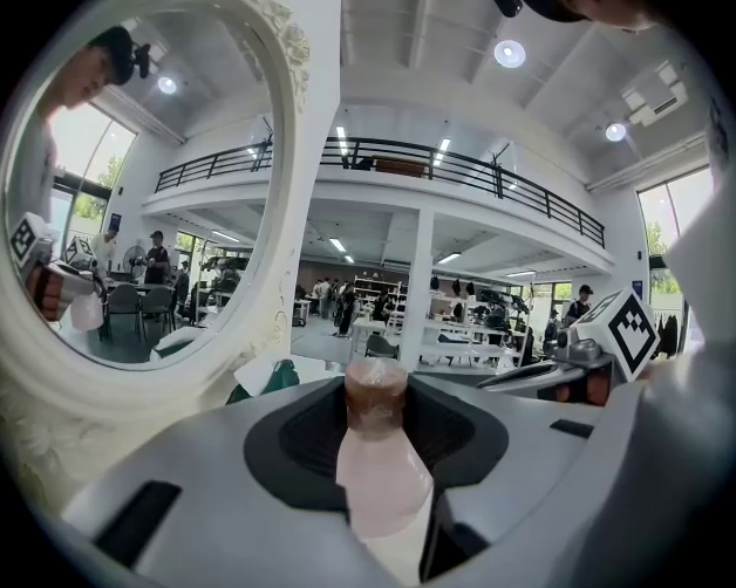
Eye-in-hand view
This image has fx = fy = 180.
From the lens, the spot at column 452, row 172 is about 97 in away.
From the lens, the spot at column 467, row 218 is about 88 in away.
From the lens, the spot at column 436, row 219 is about 98 in away.
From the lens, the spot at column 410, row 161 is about 94 in away.
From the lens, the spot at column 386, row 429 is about 4 in away.
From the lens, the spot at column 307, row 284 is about 214 in away.
